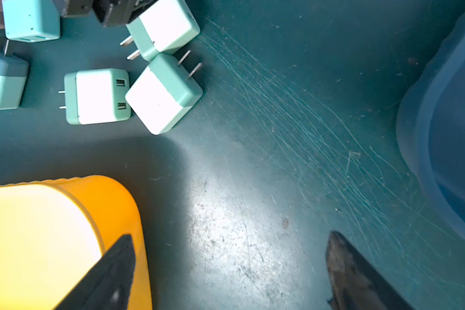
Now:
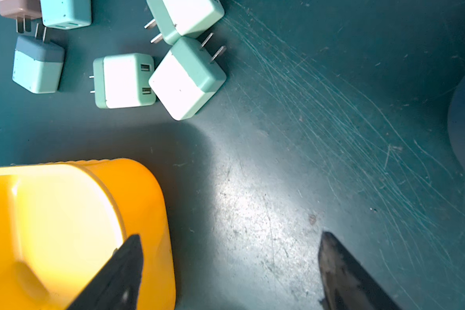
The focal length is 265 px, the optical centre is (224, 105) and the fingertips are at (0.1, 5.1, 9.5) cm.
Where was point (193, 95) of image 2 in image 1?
[171, 109]
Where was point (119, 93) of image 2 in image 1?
[93, 108]
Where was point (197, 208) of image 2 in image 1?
[174, 221]
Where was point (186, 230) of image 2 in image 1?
[162, 245]
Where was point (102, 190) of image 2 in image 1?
[79, 208]
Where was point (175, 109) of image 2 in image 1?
[152, 123]
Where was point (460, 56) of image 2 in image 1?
[404, 74]
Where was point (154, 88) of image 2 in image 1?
[130, 103]
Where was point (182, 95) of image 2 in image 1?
[160, 110]
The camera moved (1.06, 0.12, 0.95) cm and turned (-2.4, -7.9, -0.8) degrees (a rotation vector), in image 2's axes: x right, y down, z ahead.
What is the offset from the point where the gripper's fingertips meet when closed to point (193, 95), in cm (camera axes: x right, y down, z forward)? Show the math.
In image 1: (171, 109)
Lens distortion: small
With the camera's turn undone = (171, 109) rotated by (2.4, 7.9, 0.8) degrees = (208, 97)
Disparity in x = 208 − 193 = 15 px
Pixels from centre = 208 − 224 = -16 px
Depth = (focal length × move right − pixels from centre × move ahead) / disparity = (265 × 1.06 − (-16) × 0.95) / 15 = (280.9 − (-15.2)) / 15 = 296.1 / 15 = 19.7 cm
Right of the camera = (x − centre x) × depth / focal length = (193 − 224) × 19.7 / 265 = -2.3 cm
Down from the camera = (y − centre y) × depth / focal length = (95 − 105) × 19.7 / 265 = -0.7 cm
From the fingertips = (right, down, depth) − fingertips = (-2.3, -0.7, 19.7) − (0.1, 5.1, 9.5) = (-2.4, -5.8, 10.2) cm
Between the fingers? no
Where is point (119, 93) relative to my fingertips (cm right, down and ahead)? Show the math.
In image 1: (93, 108)
Lens distortion: small
With the camera's turn undone = (93, 108) rotated by (2.4, 7.9, 0.8) degrees = (136, 96)
Disparity in x = 136 − 119 = 17 px
Pixels from centre = 136 − 224 = -88 px
Depth = (focal length × move right − pixels from centre × move ahead) / disparity = (265 × 1.06 − (-88) × 0.95) / 17 = (280.9 − (-83.6)) / 17 = 364.5 / 17 = 21.4 cm
Right of the camera = (x − centre x) × depth / focal length = (119 − 224) × 21.4 / 265 = -8.5 cm
Down from the camera = (y − centre y) × depth / focal length = (93 − 105) × 21.4 / 265 = -1.0 cm
From the fingertips = (right, down, depth) − fingertips = (-8.5, -1.0, 21.4) − (0.1, 5.1, 9.5) = (-8.6, -6.1, 11.9) cm
Between the fingers? no
